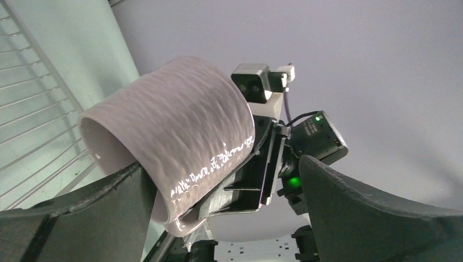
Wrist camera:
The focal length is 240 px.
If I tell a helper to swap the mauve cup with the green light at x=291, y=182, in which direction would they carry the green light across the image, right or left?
Left
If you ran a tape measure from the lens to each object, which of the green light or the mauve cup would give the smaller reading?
The mauve cup
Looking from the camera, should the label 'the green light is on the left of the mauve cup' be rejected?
Yes
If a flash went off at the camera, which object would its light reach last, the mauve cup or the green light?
The green light
